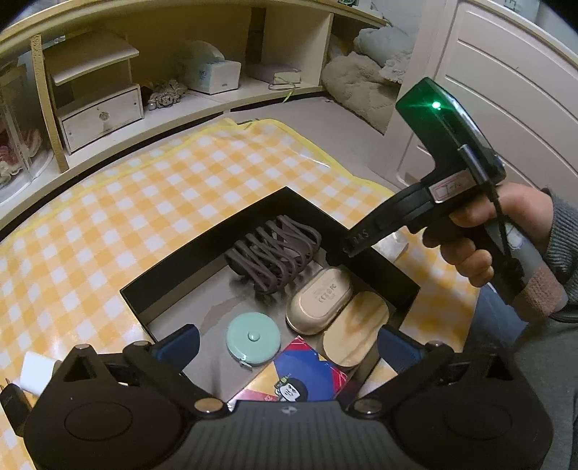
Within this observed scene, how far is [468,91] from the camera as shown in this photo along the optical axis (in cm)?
28.3

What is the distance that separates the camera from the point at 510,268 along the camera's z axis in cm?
13.9

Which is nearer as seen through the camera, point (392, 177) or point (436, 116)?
point (436, 116)

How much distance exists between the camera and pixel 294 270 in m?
0.244

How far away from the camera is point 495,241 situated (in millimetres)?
144

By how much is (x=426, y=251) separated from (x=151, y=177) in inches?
15.55

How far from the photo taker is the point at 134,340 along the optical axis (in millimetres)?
213

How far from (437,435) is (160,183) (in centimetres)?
37.6

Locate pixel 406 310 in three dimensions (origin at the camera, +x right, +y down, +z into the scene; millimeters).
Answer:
(104, 40, 220)

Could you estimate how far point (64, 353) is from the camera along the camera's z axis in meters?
0.180

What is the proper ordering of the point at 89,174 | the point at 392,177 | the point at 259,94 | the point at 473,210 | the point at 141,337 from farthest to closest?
1. the point at 259,94
2. the point at 392,177
3. the point at 89,174
4. the point at 141,337
5. the point at 473,210

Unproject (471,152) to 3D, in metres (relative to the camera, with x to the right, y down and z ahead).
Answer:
(0.099, -0.061, 0.111)

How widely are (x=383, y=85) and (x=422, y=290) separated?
0.554 metres

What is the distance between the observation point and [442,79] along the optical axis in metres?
0.302

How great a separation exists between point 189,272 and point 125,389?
18.2 centimetres

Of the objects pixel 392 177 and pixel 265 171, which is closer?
pixel 265 171

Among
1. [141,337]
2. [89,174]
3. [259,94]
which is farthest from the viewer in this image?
[259,94]

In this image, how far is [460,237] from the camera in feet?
0.534

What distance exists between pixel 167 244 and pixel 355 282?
20.7cm

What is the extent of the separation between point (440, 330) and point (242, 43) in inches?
35.38

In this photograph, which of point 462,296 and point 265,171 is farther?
point 265,171

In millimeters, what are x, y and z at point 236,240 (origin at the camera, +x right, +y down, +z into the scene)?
(-51, -24, 265)

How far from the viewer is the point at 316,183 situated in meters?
0.384
